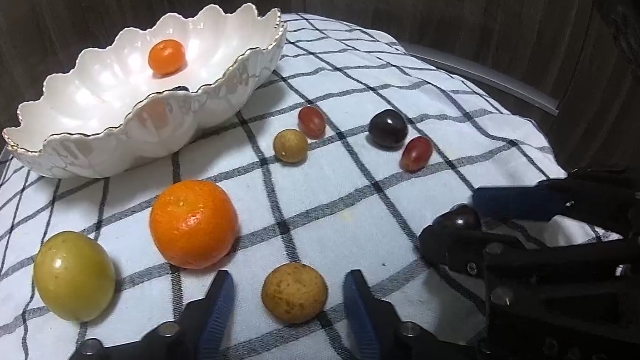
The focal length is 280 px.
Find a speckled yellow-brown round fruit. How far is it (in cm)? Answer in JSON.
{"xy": [295, 290], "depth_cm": 10.5}
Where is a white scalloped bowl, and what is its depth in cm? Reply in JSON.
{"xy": [108, 116], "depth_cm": 24.3}
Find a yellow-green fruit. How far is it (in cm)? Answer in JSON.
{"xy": [73, 272], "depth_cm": 10.0}
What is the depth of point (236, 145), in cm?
19.9
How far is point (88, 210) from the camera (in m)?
0.171
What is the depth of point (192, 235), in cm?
11.9
